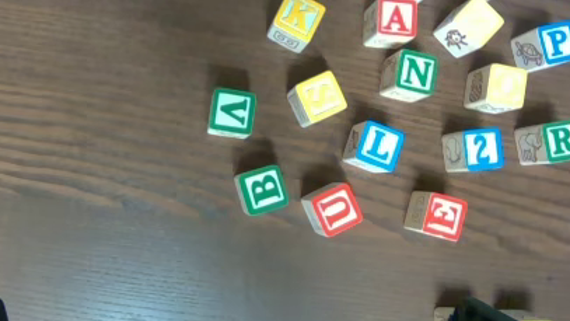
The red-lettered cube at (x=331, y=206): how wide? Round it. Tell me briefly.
Just about 4cm.

